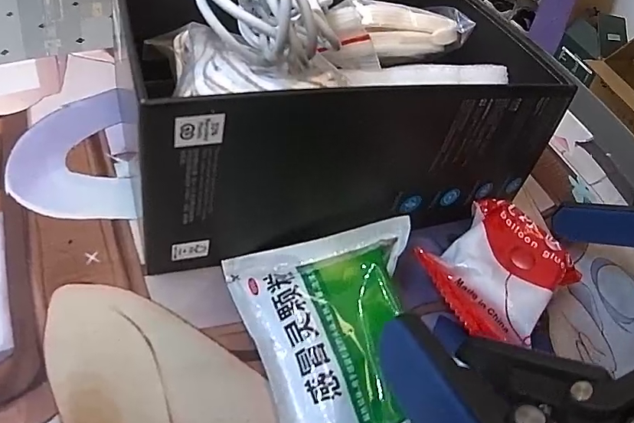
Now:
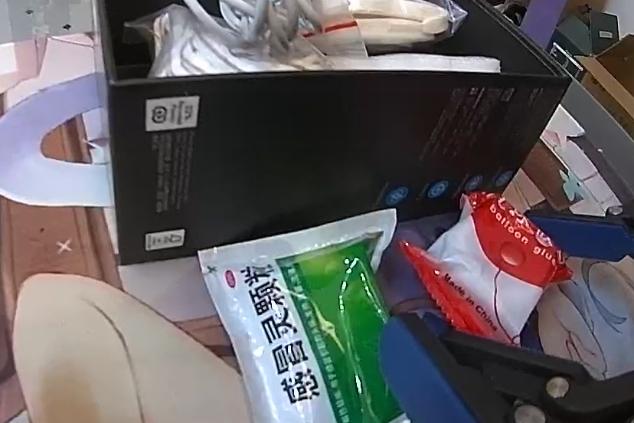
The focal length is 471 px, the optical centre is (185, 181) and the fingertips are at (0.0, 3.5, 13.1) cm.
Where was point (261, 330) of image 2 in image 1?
[284, 334]
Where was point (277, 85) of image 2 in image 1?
[297, 102]
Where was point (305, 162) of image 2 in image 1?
[323, 173]
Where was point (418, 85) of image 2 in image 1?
[429, 98]
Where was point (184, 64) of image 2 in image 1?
[208, 83]
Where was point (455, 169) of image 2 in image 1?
[465, 178]
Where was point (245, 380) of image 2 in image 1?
[270, 382]
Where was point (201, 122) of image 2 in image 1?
[226, 139]
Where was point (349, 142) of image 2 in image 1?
[364, 154]
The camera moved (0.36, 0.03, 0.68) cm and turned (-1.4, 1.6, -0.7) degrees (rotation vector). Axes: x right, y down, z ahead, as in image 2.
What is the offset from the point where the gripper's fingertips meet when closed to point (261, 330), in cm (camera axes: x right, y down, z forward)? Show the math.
Match in image 1: (284, 334)
Lens distortion: small
Without the rotation = (284, 334) rotated by (1.4, -1.6, 0.7) degrees = (268, 322)
Parallax in y = 322 - 330 = -8 px, too small to triangulate
Depth by eye ≈ 13.9 cm
Right of the camera ≈ 2.4 cm
Down from the camera ≈ 4.6 cm
From the fingertips = (right, down, depth) - fingertips = (2.4, 4.6, 13.9) - (0.0, 3.5, 13.1) = (2.4, 1.1, 0.8) cm
Would closing now pinch that exact spot? maybe
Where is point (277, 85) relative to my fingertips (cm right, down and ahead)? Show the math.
Match in image 1: (297, 102)
Lens distortion: small
Without the rotation = (297, 102) rotated by (1.4, -1.6, 0.7) degrees = (285, 92)
Parallax in x = 285 - 277 = 8 px, too small to triangulate
Depth by eye ≈ 11.4 cm
Right of the camera = (x - centre x) × depth / focal length = (277 - 185) × 11.4 / 471 = 2.2 cm
Down from the camera = (y - centre y) × depth / focal length = (85 - 181) × 11.4 / 471 = -2.3 cm
From the fingertips = (right, down, depth) - fingertips = (2.2, -2.3, 11.4) - (0.0, 3.5, 13.1) = (2.2, -5.8, -1.7) cm
Would closing now pinch that exact spot? no
